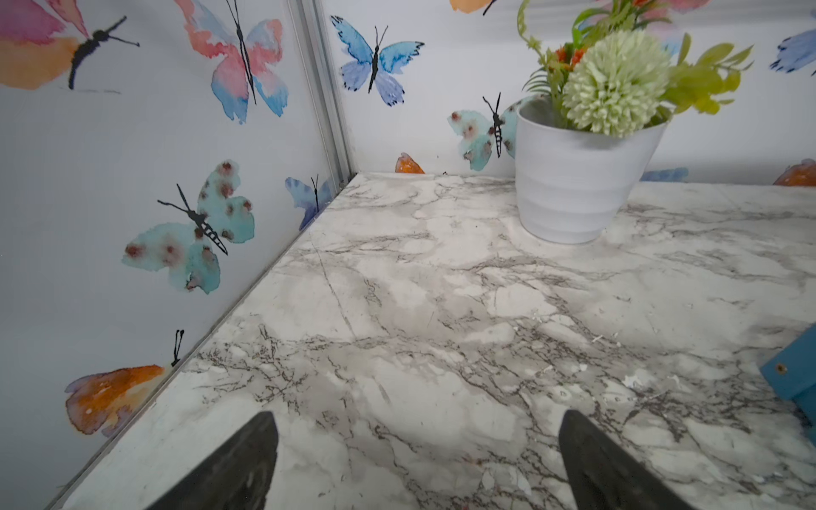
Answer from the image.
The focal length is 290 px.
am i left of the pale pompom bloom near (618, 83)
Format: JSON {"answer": true}
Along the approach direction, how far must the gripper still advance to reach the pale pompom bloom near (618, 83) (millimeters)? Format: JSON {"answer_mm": 159}
